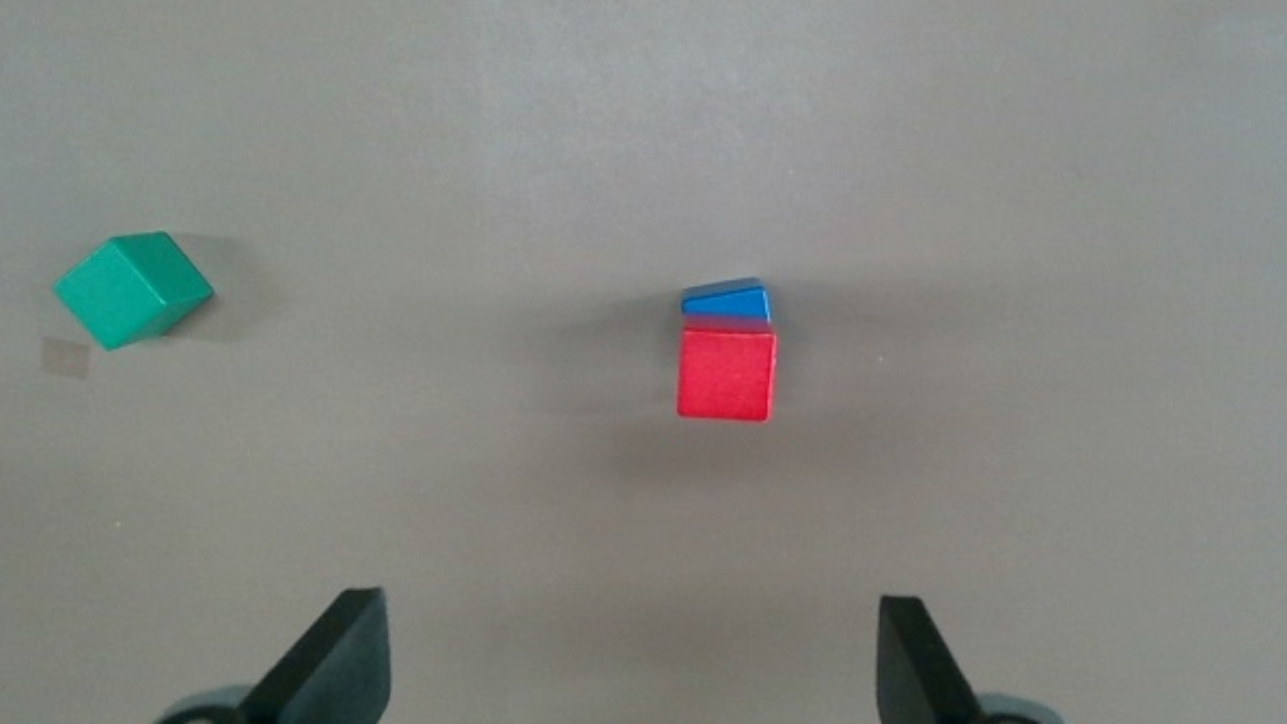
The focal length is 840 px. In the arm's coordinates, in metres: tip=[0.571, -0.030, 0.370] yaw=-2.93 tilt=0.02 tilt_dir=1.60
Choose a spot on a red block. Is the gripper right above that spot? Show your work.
Red block: at (725, 350)
Where the gripper would land: (675, 322)
Offset right in the image ≈ 0.028 m
Offset up in the image ≈ 0.000 m
Image right, in the arm's axes = (cos(yaw), sin(yaw)) = (cos(-2.93), sin(-2.93)) = (-0.978, -0.210)
Image up, in the arm's axes = (-sin(yaw), cos(yaw)) = (0.210, -0.978)
Move = offset right × image right + offset up × image up = 0.028 × (-0.978, -0.210) + 0.000 × (0.210, -0.978) = (-0.027, -0.006) m
New position = tip + move = (0.571, -0.030) + (-0.027, -0.006) = (0.544, -0.036) m
Length of the move = √((-0.027)² + (-0.006)²) = 0.028 m
Lined up (within 0.02 m)? 0.028 ≥ 0.02, so no
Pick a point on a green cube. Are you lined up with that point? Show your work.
Green cube: at (136, 285)
Where the gripper would land: (675, 322)
Offset right in the image ≈ -0.310 m
Offset up in the image ≈ 0.033 m
Image right, in the arm's axes = (cos(yaw), sin(yaw)) = (cos(-2.93), sin(-2.93)) = (-0.978, -0.210)
Image up, in the arm's axes = (-sin(yaw), cos(yaw)) = (0.210, -0.978)
Move = offset right × image right + offset up × image up = -0.310 × (-0.978, -0.210) + 0.033 × (0.210, -0.978) = (0.310, 0.033) m
New position = tip + move = (0.571, -0.030) + (0.310, 0.033) = (0.881, 0.003) m
Length of the move = √(0.310² + 0.033²) = 0.312 m
Lined up (within 0.02 m)? 0.312 ≥ 0.02, so no
